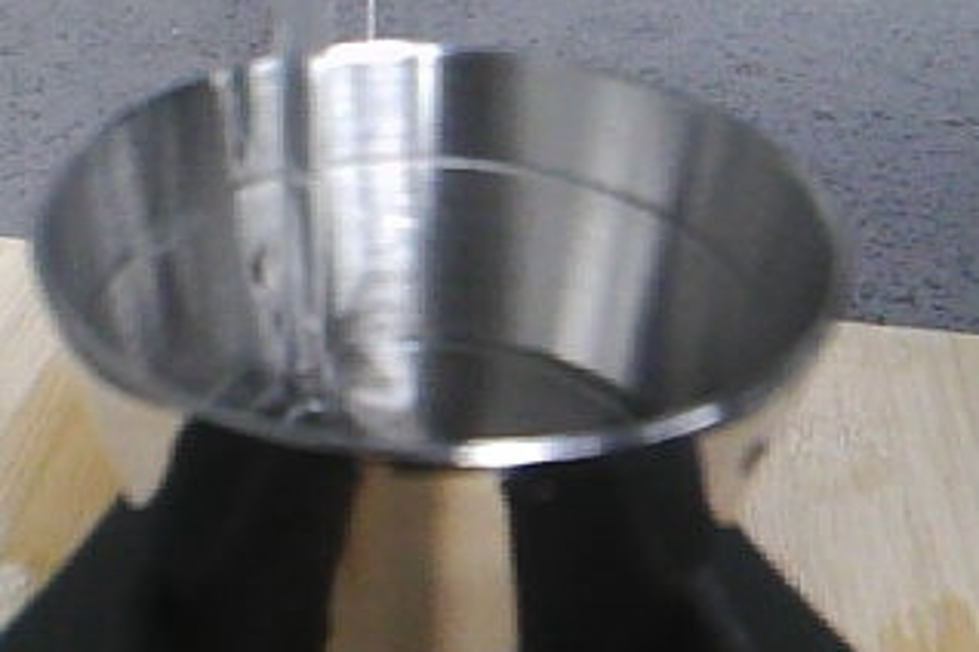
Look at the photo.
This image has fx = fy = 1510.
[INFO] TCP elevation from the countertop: 131mm
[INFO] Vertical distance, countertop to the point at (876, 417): 19mm
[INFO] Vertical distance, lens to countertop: 215mm
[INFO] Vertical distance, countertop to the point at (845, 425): 18mm
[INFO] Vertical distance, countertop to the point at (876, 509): 18mm
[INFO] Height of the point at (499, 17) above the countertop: 0mm
